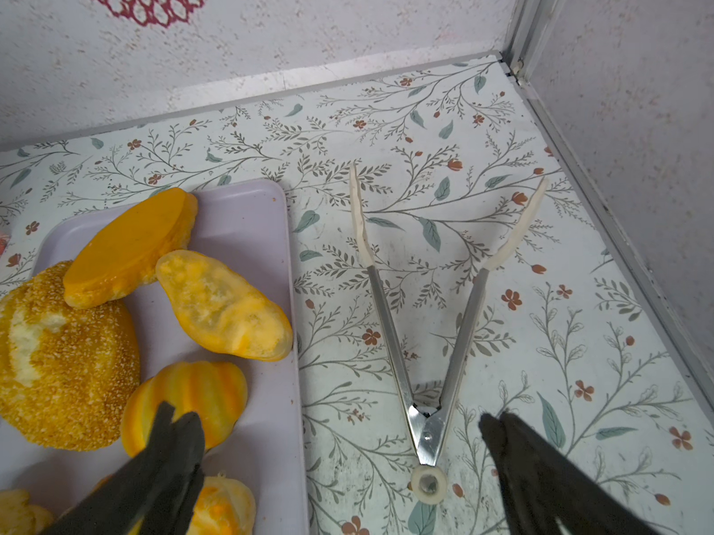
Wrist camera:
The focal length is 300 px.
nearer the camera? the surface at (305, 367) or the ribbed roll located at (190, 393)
the ribbed roll located at (190, 393)
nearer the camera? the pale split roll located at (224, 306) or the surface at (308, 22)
the pale split roll located at (224, 306)
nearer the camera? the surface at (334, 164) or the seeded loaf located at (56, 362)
the seeded loaf located at (56, 362)
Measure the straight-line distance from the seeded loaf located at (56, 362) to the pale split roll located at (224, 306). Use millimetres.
123 mm
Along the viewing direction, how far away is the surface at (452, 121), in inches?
14.3 in
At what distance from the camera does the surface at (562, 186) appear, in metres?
0.309 m
